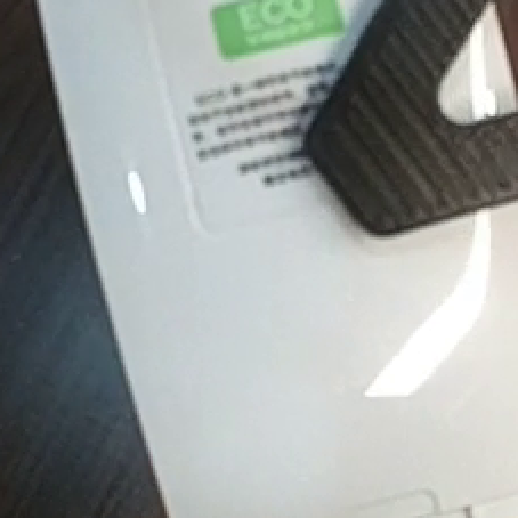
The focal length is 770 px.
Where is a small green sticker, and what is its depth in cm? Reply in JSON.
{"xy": [293, 14], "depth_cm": 8.6}
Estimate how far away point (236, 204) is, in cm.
8.8
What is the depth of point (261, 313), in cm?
8.9
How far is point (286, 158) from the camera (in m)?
0.087
